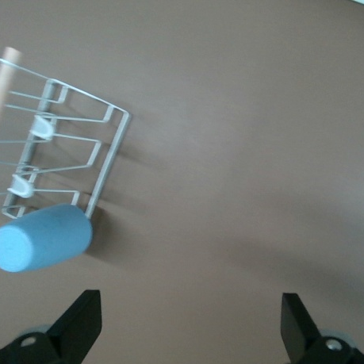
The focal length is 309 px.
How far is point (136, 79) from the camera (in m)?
0.46
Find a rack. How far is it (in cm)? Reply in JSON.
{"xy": [73, 151], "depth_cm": 47.5}
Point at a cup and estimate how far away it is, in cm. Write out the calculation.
Pixel: (41, 238)
Edge pixels: (30, 213), (49, 265)
Apparent span = √((49 − 30)² + (265 − 213)²) = 55 px
Physical span ≈ 6.7 cm
Depth = focal length × physical span ÷ apparent span = 309 × 6.7 ÷ 55 = 37.6 cm
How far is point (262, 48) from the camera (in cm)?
43.3
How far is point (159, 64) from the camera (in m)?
0.45
